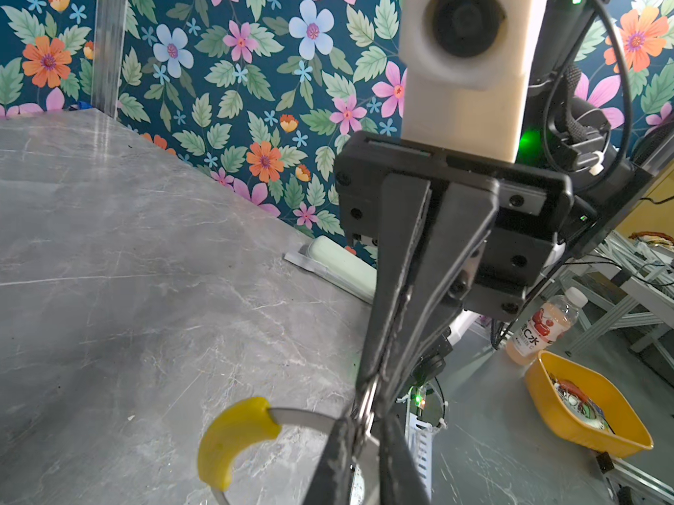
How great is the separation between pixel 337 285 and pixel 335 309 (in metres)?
0.063

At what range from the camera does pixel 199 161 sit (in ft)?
2.634

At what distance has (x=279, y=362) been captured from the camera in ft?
1.569

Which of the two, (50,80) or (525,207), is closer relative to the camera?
(525,207)

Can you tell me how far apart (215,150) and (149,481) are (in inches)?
24.51

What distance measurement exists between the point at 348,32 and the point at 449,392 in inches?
24.95

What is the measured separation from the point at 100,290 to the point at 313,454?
330mm

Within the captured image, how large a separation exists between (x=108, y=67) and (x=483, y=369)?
97.6cm

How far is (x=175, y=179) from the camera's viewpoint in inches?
26.76

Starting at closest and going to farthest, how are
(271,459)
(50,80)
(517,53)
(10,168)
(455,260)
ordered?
(517,53) < (455,260) < (271,459) < (10,168) < (50,80)

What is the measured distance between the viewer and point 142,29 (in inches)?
27.48

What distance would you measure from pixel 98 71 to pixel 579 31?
0.877 meters

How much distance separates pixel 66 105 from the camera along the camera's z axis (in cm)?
72.0

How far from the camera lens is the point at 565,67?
180 millimetres

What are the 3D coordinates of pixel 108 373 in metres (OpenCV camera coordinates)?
(-0.244, 0.122, 0.383)

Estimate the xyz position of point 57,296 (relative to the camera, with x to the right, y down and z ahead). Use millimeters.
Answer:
(-326, 48, 422)

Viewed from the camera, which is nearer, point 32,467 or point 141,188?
point 32,467

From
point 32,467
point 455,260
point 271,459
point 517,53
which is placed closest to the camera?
point 517,53

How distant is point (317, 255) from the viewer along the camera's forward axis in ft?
2.084

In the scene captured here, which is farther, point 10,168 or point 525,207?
point 10,168

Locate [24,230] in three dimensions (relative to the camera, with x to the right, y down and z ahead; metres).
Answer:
(-0.401, -0.027, 0.467)

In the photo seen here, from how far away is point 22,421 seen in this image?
328mm

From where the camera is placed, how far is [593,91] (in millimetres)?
520
